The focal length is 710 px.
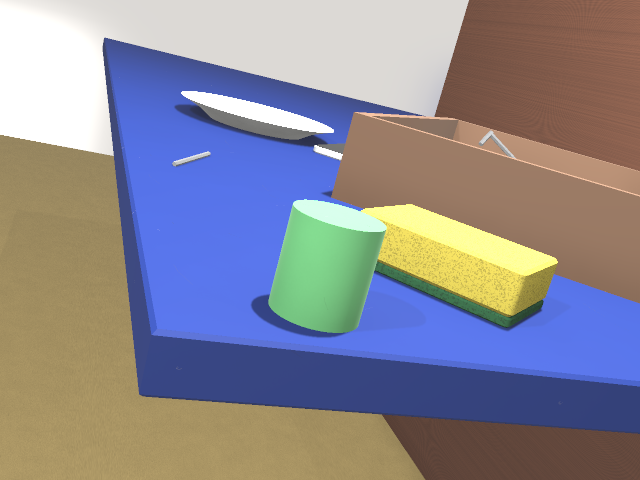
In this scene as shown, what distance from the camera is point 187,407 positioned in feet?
6.62

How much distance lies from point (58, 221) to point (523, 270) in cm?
318.4

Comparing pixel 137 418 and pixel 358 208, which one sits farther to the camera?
pixel 137 418

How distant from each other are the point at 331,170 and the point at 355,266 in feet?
1.46

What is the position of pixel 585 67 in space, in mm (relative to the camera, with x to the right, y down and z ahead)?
(607, -394, 1614)

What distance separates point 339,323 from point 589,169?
65.0 centimetres

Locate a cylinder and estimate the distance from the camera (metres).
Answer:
[326, 266], 0.306 metres

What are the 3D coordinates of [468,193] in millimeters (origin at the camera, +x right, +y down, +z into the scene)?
(118, -37, 560)

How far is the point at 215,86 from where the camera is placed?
133.9 cm

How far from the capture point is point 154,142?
2.103 feet

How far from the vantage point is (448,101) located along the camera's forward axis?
218.5cm

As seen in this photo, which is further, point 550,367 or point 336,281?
point 550,367

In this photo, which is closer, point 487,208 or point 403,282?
point 403,282

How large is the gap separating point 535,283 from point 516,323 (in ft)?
0.08

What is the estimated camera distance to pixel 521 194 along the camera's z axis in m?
0.55

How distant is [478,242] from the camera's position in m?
0.42

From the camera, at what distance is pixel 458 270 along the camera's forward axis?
396mm

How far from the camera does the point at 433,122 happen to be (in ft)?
2.63
